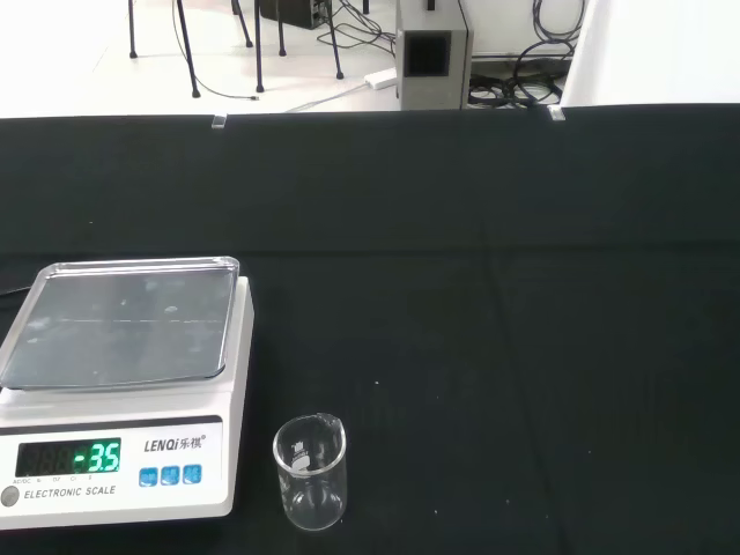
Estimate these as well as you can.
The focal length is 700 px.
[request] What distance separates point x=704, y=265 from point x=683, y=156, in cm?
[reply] Approximately 23.1 cm
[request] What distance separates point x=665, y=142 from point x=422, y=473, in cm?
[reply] Approximately 64.0 cm
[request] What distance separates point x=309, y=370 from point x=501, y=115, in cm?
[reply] Approximately 56.0 cm
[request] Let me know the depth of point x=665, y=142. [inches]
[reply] Approximately 38.5 in
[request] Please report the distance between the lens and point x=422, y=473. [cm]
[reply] Approximately 57.9 cm
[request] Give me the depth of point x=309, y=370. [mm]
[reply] Approximately 663 mm
